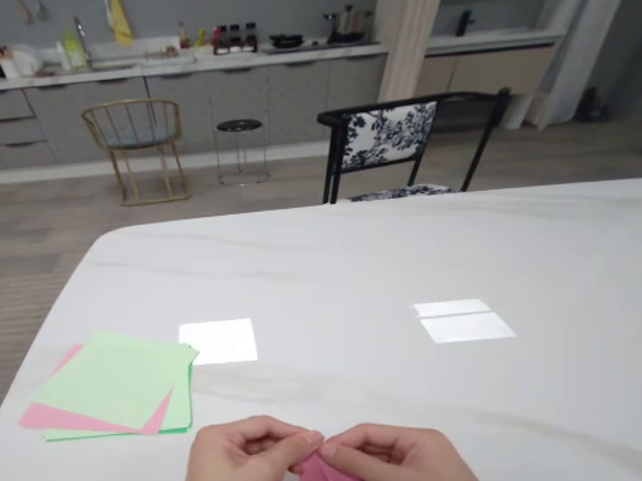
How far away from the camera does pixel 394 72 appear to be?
11.042 feet

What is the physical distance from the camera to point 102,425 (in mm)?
330

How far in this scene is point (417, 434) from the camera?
0.261 metres

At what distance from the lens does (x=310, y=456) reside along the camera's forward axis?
10.18 inches

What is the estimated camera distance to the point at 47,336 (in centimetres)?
47.2

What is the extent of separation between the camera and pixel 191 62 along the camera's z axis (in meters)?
3.164

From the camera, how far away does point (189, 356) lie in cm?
44.1

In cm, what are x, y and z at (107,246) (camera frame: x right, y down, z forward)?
(-36.8, 0.6, 68.8)

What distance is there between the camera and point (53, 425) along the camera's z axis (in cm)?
32.5

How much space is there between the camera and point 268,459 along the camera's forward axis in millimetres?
221

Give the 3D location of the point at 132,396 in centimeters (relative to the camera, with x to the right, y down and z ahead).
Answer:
(-19.4, 21.2, 37.2)

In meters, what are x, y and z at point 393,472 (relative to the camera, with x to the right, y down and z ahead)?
(0.048, 0.184, 0.227)
